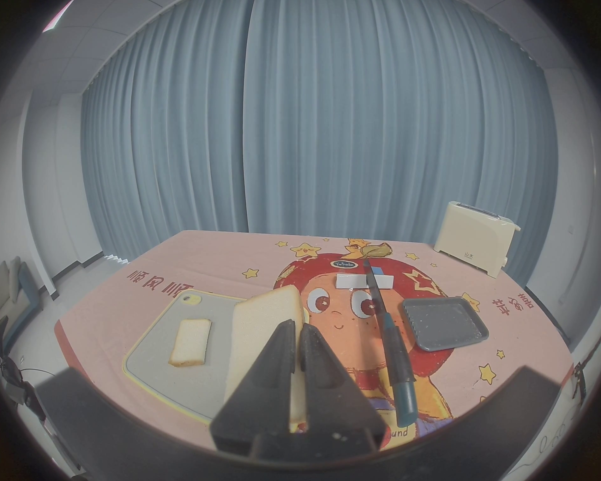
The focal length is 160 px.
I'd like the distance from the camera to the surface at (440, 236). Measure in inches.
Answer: 16.4
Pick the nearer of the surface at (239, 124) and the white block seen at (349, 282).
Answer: white block seen at (349, 282)
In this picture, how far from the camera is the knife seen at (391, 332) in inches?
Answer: 6.1
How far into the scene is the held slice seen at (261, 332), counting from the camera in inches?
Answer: 3.5
